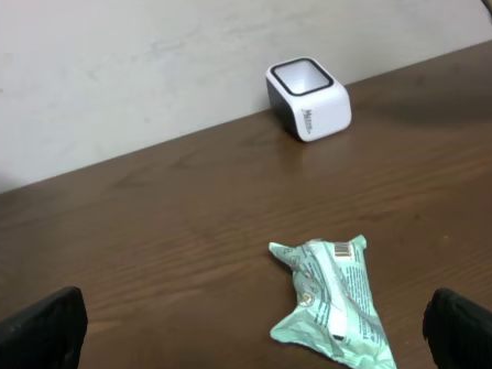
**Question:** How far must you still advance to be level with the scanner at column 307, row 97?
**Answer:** 41.0 centimetres

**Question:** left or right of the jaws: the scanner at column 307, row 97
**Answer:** right

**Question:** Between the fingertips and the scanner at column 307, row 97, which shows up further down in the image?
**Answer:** the fingertips

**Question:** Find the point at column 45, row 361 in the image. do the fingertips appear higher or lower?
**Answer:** higher

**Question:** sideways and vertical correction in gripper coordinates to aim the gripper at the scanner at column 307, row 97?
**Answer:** 7.4 centimetres to the right; 3.8 centimetres down

